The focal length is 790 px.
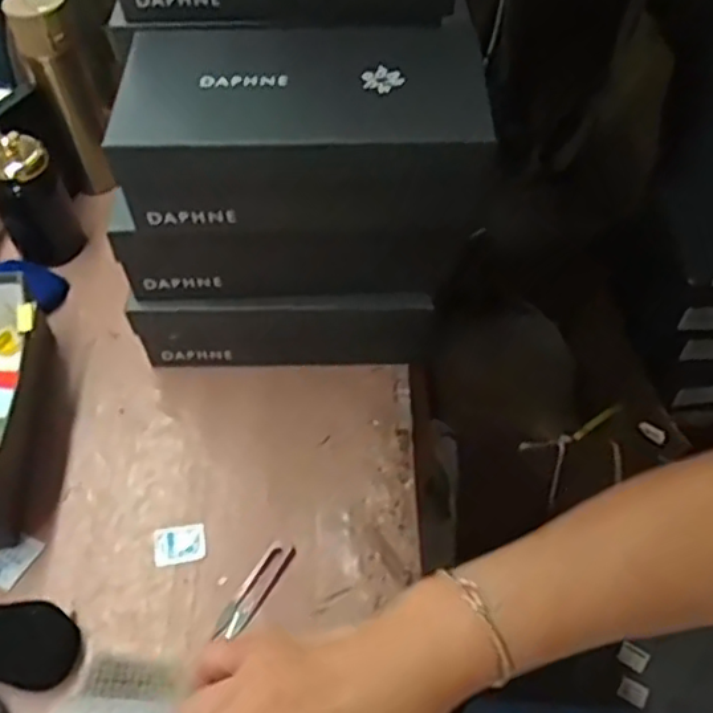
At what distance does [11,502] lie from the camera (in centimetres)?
69.4

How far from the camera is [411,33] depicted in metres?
0.68

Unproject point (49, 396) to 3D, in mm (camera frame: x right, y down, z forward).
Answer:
(-308, 41, 792)

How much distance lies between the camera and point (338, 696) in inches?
13.23

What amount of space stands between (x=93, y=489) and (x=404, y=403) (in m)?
0.31

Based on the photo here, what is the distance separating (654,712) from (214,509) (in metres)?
0.41

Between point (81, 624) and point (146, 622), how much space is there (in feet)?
0.18

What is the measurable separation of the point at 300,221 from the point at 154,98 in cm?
15.3

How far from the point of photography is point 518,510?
118.1 centimetres

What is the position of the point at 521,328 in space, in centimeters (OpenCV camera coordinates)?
(27.6, -4.8, 132.0)

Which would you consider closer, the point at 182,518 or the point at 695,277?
the point at 182,518

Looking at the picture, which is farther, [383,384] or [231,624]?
[383,384]

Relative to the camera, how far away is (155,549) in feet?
2.36

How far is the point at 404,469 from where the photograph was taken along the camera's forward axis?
2.463 ft

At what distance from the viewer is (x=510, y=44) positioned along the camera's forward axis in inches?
36.07

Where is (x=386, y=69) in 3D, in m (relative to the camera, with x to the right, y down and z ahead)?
(0.024, -0.231, 0.638)

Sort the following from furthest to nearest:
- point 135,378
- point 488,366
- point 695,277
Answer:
point 488,366 > point 695,277 > point 135,378

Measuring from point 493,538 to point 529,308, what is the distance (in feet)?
1.23

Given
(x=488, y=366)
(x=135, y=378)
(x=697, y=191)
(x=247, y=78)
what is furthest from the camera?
(x=488, y=366)

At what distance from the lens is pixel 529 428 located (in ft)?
4.55

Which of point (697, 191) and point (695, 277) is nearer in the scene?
point (695, 277)

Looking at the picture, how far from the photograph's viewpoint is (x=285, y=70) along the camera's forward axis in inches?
25.61

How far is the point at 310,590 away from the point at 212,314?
280mm
